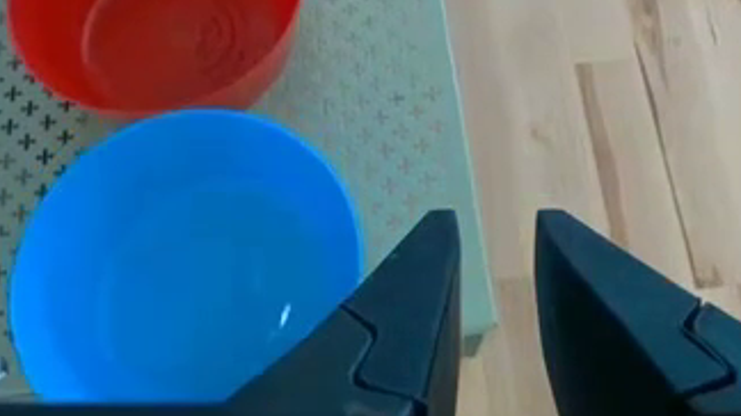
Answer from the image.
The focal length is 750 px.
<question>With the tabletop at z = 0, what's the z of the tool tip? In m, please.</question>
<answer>0.330 meters</answer>
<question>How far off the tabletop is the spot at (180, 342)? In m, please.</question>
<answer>0.147 meters</answer>
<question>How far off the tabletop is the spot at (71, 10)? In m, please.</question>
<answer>0.152 meters</answer>
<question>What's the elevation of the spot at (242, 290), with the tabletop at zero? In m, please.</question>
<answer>0.149 meters</answer>
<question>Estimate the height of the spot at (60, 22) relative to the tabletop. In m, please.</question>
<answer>0.157 meters</answer>
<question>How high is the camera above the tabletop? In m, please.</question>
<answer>0.437 meters</answer>
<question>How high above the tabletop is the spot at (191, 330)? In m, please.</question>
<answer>0.147 meters</answer>
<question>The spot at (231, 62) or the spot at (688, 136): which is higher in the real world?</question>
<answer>the spot at (231, 62)</answer>
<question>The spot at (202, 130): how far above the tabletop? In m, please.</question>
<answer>0.178 meters</answer>
